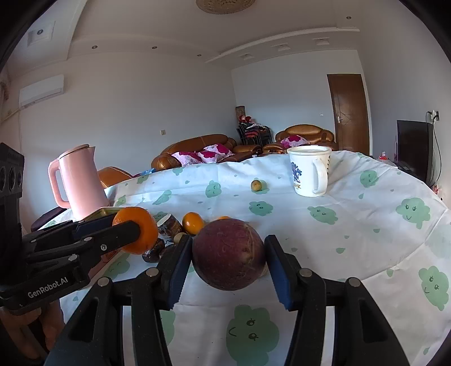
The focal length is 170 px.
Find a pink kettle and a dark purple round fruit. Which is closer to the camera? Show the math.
Pink kettle: at (83, 188), depth ≈ 38.2 cm
Dark purple round fruit: at (227, 249), depth ≈ 9.4 cm
Compare the depths: 9.4 < 38.2
Closer: dark purple round fruit
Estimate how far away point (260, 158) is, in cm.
48.2
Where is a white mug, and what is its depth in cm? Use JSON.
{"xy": [310, 160], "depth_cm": 30.0}
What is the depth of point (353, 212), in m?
0.238
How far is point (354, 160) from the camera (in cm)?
35.9
